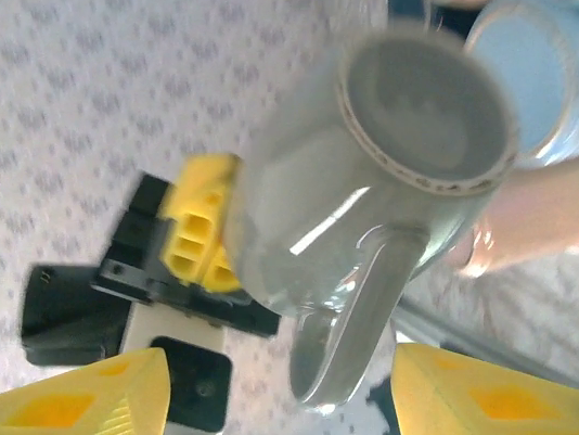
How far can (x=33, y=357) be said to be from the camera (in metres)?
0.275

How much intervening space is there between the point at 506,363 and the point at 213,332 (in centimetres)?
38.9

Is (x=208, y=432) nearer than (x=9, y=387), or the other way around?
(x=208, y=432)

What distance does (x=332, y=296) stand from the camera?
143mm

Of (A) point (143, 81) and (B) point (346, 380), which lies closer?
(B) point (346, 380)

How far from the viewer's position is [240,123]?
0.781 metres

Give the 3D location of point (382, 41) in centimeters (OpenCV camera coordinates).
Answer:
(2.3, -4.4, 10.6)

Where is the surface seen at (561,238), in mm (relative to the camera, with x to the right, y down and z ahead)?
(183, 14, 289)

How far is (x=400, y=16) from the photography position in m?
0.349

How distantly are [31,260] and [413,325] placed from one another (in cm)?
67.5

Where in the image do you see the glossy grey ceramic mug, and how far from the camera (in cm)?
(296, 205), 11.5 cm

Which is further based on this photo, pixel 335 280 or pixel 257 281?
pixel 257 281

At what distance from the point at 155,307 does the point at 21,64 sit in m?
0.702

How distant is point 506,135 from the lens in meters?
0.107

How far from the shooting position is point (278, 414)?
2.618 ft

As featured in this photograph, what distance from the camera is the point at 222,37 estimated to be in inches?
30.27

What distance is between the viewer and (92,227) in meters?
0.744

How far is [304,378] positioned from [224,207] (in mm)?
71
